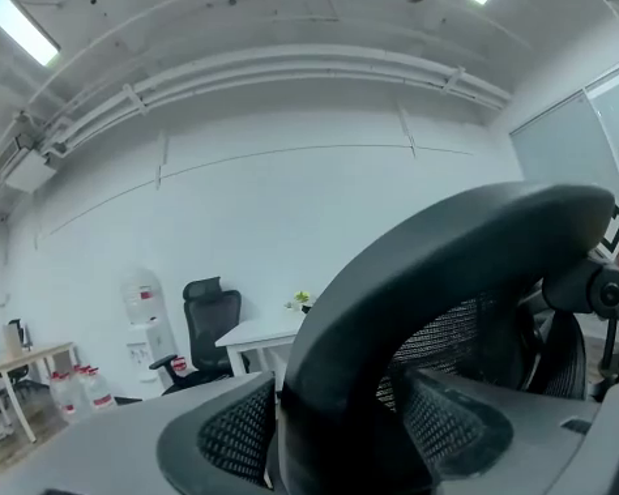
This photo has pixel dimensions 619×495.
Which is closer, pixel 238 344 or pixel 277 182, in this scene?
pixel 238 344

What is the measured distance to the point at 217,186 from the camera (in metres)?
1.845

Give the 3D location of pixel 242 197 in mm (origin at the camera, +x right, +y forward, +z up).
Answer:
(-621, 1826, 462)

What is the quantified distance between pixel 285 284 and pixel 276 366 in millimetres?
757

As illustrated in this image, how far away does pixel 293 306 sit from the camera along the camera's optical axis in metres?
1.591

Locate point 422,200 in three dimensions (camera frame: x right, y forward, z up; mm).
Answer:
(1163, 1869, 528)

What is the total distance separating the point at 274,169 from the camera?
6.172 feet

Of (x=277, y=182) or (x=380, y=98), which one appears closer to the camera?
(x=277, y=182)

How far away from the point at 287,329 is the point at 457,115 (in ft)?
11.165

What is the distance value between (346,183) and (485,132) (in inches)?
98.01

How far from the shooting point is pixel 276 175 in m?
1.868

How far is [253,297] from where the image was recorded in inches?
66.05

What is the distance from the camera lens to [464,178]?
6.379 ft

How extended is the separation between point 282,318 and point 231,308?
43.8 cm

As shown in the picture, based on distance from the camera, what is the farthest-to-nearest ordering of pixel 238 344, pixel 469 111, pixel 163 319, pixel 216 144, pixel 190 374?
pixel 469 111 → pixel 216 144 → pixel 163 319 → pixel 190 374 → pixel 238 344

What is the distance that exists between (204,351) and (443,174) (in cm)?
301.0

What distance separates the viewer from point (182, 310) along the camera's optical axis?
1.672 m

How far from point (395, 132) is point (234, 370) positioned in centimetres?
265.9

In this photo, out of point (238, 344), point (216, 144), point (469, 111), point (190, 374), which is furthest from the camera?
point (469, 111)

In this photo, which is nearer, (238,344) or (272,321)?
(238,344)

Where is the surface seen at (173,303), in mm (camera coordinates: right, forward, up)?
(-1302, 1676, -484)

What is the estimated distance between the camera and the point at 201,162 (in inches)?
74.62

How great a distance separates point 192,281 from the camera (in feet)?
5.409
